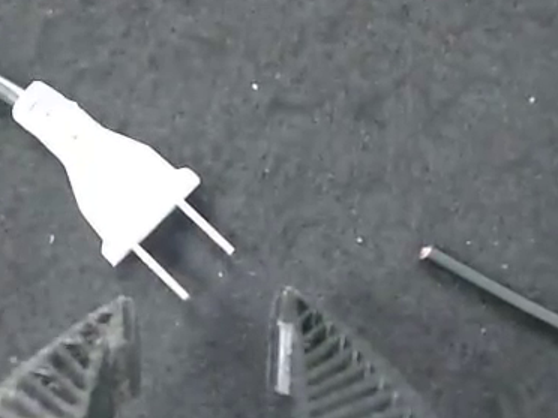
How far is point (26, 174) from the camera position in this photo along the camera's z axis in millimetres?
141

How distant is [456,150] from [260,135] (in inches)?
1.63

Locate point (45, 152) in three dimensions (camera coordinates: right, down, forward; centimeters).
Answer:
(-5.0, -1.2, 14.2)

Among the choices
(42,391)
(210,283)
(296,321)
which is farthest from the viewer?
(210,283)

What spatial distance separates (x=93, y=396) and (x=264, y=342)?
4.9 cm

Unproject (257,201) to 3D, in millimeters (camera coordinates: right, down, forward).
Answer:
(-5, -2, 145)

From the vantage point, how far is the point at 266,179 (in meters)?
0.145

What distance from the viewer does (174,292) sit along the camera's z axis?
141mm

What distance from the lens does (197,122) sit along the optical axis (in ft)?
0.476

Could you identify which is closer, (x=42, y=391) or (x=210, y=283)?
(x=42, y=391)

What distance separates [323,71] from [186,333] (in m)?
0.063

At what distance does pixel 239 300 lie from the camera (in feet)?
0.466

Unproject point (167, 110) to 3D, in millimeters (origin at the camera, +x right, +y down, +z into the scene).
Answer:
(-24, -21, 145)

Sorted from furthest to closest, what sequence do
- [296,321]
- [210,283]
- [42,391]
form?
[210,283] > [296,321] > [42,391]

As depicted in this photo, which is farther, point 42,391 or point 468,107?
point 468,107

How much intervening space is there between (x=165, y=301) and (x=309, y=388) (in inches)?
1.83

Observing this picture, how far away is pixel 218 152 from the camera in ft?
0.475

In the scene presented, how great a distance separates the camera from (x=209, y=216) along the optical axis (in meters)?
0.143

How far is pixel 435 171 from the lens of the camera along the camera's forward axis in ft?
0.488

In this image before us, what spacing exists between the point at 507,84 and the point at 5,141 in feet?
0.353

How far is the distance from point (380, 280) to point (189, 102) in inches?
2.17

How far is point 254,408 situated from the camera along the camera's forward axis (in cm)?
14.0

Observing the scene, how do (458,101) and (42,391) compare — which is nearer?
(42,391)
